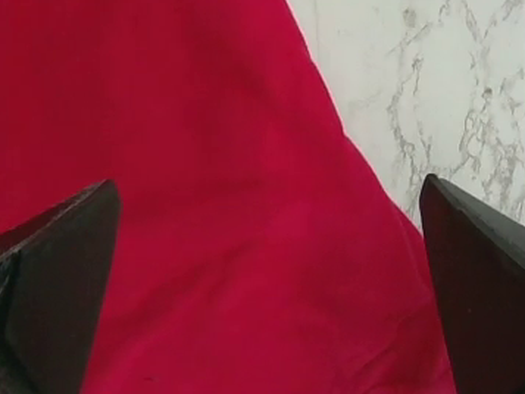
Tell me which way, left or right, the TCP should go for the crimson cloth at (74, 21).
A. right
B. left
B
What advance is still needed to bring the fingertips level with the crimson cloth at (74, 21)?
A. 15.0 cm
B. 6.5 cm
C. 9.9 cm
C
